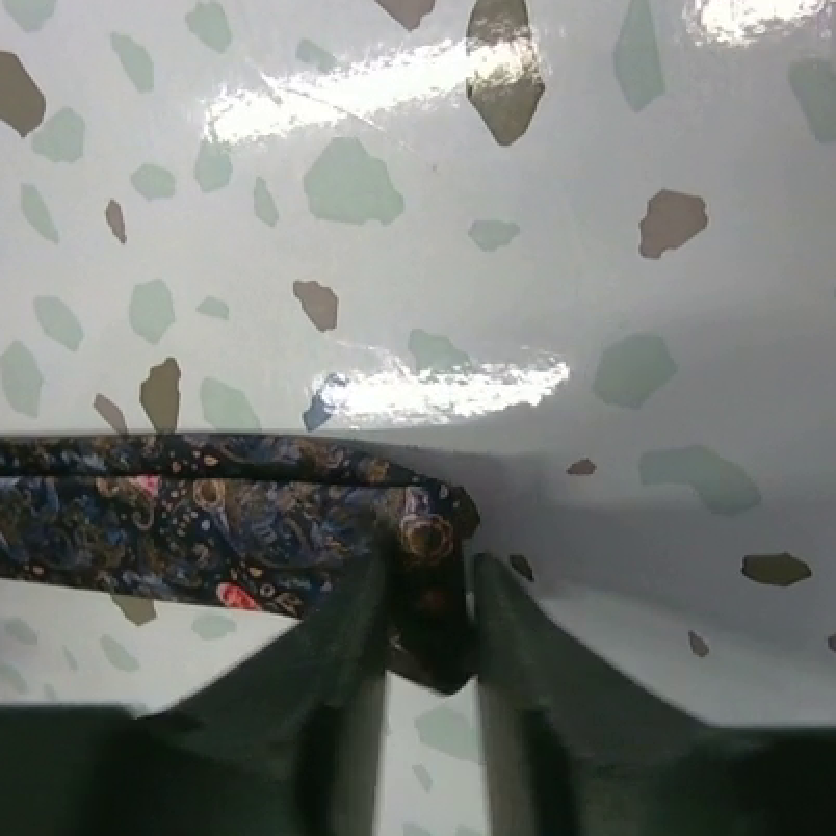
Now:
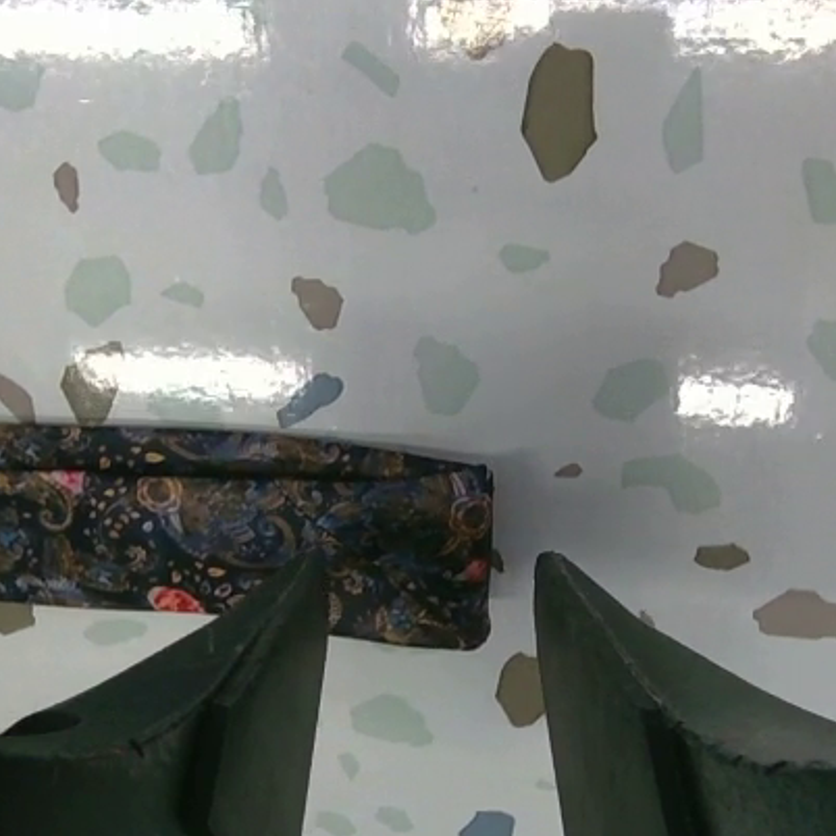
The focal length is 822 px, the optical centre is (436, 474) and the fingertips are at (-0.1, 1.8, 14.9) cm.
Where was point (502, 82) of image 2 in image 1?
[439, 48]
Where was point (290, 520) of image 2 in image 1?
[300, 523]
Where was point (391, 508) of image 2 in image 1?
[364, 515]
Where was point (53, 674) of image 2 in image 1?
[178, 664]
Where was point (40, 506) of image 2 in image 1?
[132, 508]
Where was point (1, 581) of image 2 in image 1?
[113, 575]
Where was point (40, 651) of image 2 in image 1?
[165, 642]
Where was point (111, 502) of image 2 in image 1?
[175, 503]
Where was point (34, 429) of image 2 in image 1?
[123, 439]
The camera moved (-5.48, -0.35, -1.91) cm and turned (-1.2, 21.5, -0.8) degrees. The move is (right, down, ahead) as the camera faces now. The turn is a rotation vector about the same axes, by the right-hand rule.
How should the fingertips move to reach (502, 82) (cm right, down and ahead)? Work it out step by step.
Same point in image 1: (439, 48)
Lens distortion: small
With the camera's turn undone = (439, 48) rotated by (1.2, -21.5, 0.8) degrees = (121, -8)
Parallax in x = 121 - 502 = -381 px
Pixels from centre = 121 - 436 = -315 px
Depth = (focal length * move right - pixels from centre * move ahead) / parallax = (822 * (-5.48) - (-315) * (-1.91)) / (-381) = (-4504.56 - 601.65) / (-381) = -5106.21 / (-381) = 13.4 cm
Right of the camera = (x - centre x) * depth / focal length = (502 - 436) * 13.4 / 822 = 1.1 cm
Down from the camera = (y - centre y) * depth / focal length = (82 - 474) * 13.4 / 822 = -6.4 cm
From the fingertips = (right, down, depth) - fingertips = (1.1, -6.4, 13.4) - (-0.1, 1.8, 14.9) = (1.2, -8.2, -1.5) cm
Would the fingertips close on that exact spot? no
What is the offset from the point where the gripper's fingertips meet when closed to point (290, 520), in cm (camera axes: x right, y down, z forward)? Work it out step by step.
Same point in image 1: (300, 523)
Lens distortion: small
With the camera's turn undone = (300, 523) rotated by (1.2, -21.5, 0.8) degrees = (-56, 507)
Parallax in x = -56 - 290 = -346 px
Pixels from centre = -56 - 436 = -492 px
Depth = (focal length * move right - pixels from centre * move ahead) / parallax = (822 * (-5.48) - (-492) * (-1.91)) / (-346) = (-4504.56 - 939.72) / (-346) = -5444.28 / (-346) = 15.7 cm
Right of the camera = (x - centre x) * depth / focal length = (290 - 436) * 15.7 / 822 = -2.8 cm
Down from the camera = (y - centre y) * depth / focal length = (520 - 474) * 15.7 / 822 = 0.9 cm
From the fingertips = (right, down, depth) - fingertips = (-2.8, 0.9, 15.7) - (-0.1, 1.8, 14.9) = (-2.7, -0.9, 0.8) cm
Would the fingertips close on that exact spot? maybe
